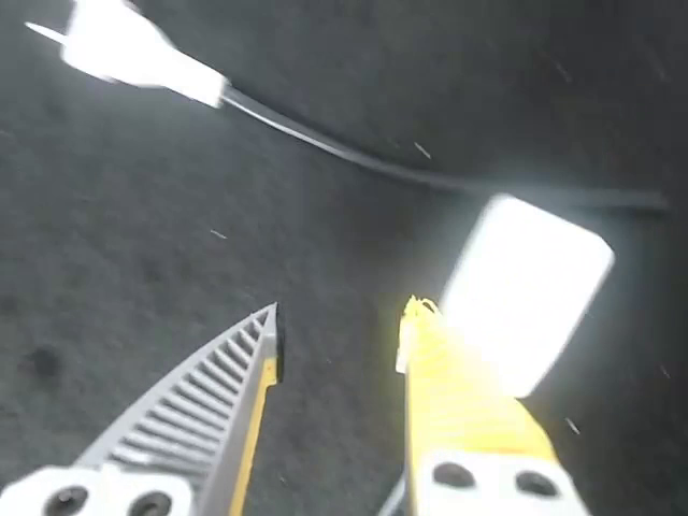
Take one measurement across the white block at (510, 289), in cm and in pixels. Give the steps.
Real size ~ 4.1 cm
Edges: (457, 258), (576, 327)
Size in the image = sqrt((576 - 457)**2 + (327 - 258)**2) = 138 px
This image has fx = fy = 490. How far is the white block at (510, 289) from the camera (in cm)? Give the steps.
Depth = focal length * real size / size in the image = 490 * 4.1 / 138 = 14.6 cm
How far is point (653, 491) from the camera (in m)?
0.153
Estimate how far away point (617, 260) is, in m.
0.144
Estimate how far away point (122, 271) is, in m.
0.162
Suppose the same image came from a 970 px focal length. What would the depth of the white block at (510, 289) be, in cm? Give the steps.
Depth = focal length * real size / size in the image = 970 * 4.1 / 138 = 28.8 cm
